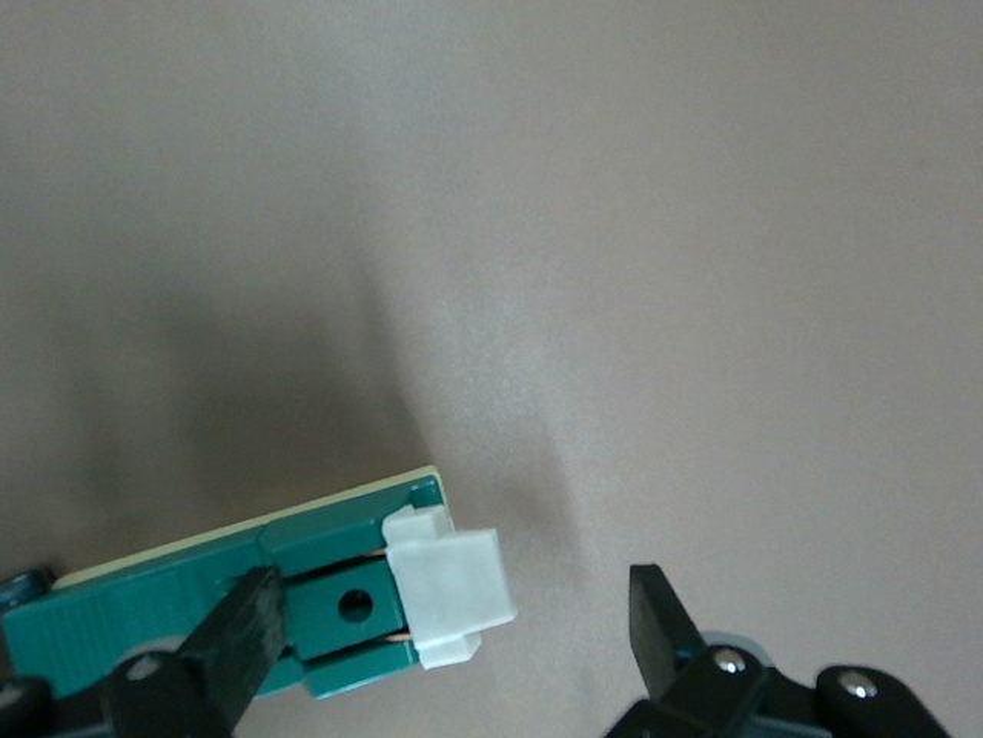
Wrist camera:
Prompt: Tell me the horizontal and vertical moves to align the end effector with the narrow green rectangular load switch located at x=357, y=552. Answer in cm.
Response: 2.5 cm to the left, 1.4 cm up

